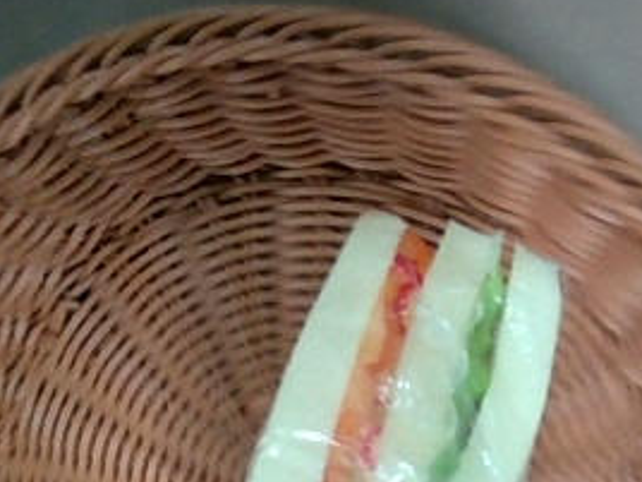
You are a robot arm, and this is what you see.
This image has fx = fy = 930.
Guess how far the reddish-brown wicker basket at (3, 468) is from the lens.
[A] 31.7cm
[B] 19.6cm
[A] 31.7cm
the depth at the point at (413, 418)?
[A] 15.5cm
[B] 30.1cm
[A] 15.5cm
What's the camera's distance to the point at (22, 387)?
[A] 31.7cm
[B] 49.9cm
[A] 31.7cm
Find the depth of the point at (434, 425).
[A] 7.2cm
[B] 1.6cm
[C] 15.5cm
[D] 3.4cm
[C] 15.5cm
what is distance of the point at (300, 135) to the camera
[A] 17.4cm
[B] 28.2cm
[B] 28.2cm
When you look at this picture and think about how far things are from the camera, which would you say is nearer, the point at (334, 356) or the point at (144, 344)?
[A] the point at (144, 344)
[B] the point at (334, 356)
[B] the point at (334, 356)
